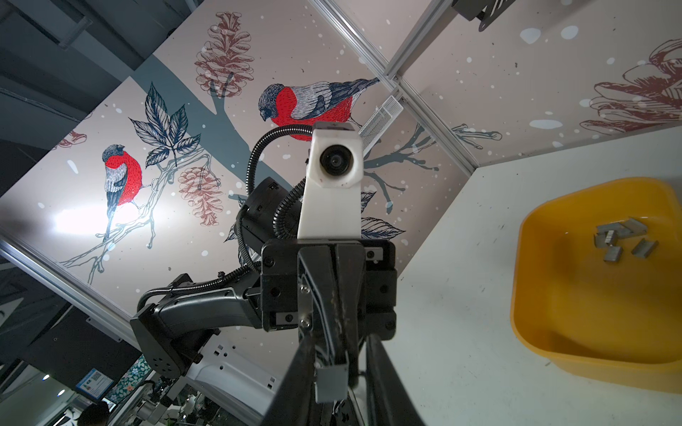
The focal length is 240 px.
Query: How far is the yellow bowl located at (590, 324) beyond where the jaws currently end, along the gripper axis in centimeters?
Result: 14.6
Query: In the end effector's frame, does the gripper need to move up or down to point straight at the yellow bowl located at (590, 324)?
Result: down
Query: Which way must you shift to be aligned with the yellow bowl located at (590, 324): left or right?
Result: right
